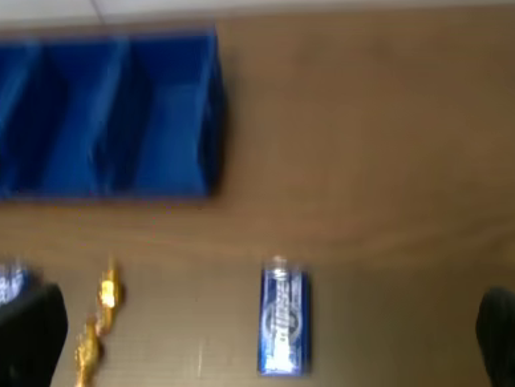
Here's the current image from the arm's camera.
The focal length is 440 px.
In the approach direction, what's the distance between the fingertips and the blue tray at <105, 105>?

0.293 m

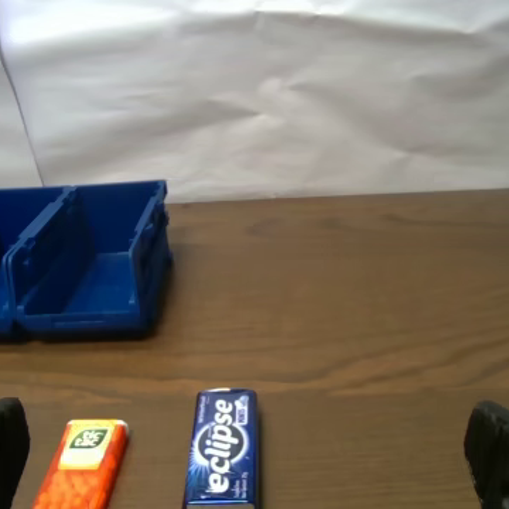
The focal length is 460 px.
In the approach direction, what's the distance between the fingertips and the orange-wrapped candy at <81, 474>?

0.095 m

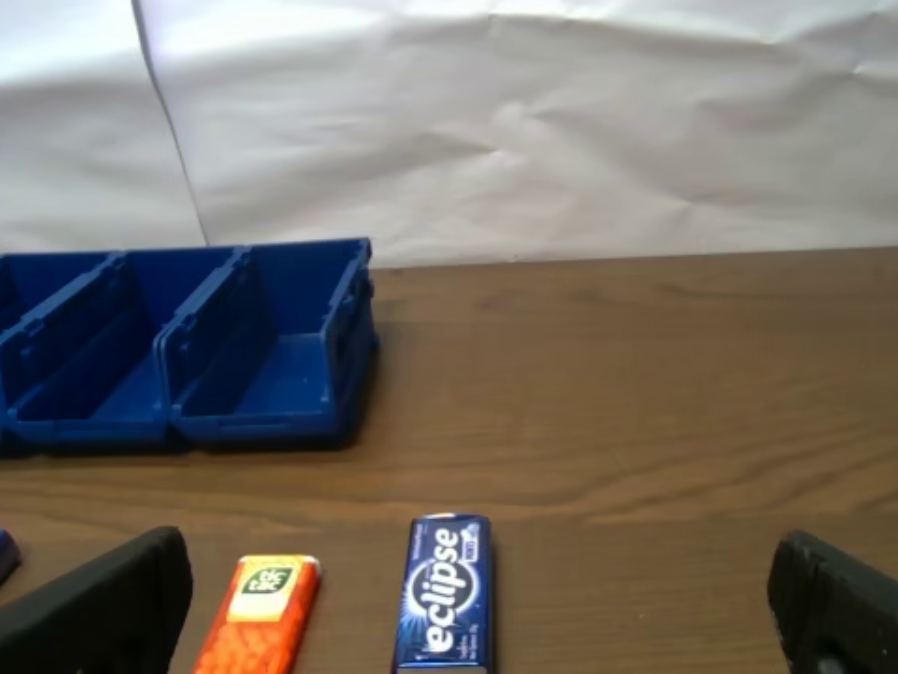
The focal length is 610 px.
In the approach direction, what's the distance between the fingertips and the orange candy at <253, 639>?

0.089 m

